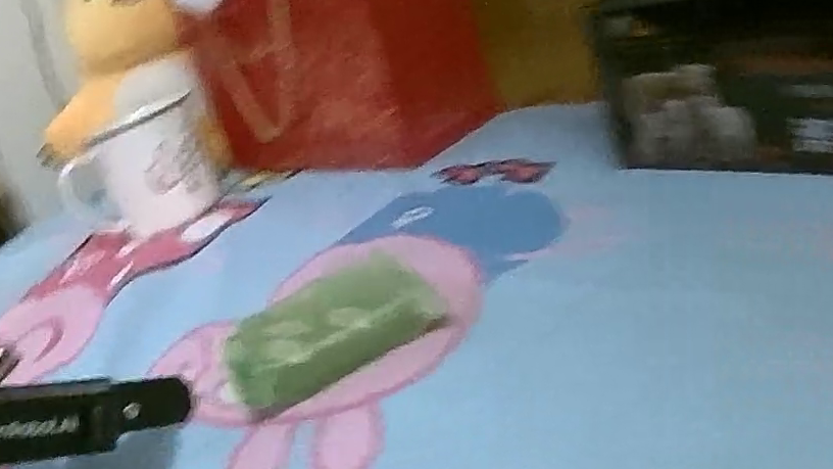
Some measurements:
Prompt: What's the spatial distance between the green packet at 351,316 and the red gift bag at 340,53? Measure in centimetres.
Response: 24.2

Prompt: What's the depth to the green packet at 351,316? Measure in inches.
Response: 11.2

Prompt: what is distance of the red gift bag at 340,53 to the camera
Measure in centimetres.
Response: 45.9

